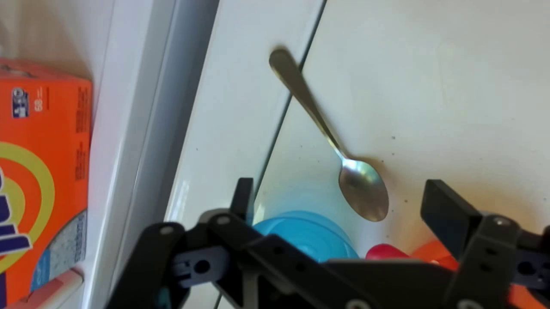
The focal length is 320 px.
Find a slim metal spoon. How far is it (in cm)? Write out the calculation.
Position in the image: (354, 171)
Edge pixels: (269, 59), (384, 218)
Size in the image = √((384 - 269)² + (218 - 59)²) = 196 px
Actual size ≈ 16.9 cm
Distance from the camera = focal length · actual size / size in the image = 320 · 16.9 / 196 = 27.6 cm
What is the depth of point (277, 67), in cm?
26.8
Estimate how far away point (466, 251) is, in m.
0.091
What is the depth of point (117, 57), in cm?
30.2
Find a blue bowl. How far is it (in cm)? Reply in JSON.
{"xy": [313, 233], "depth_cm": 25.3}
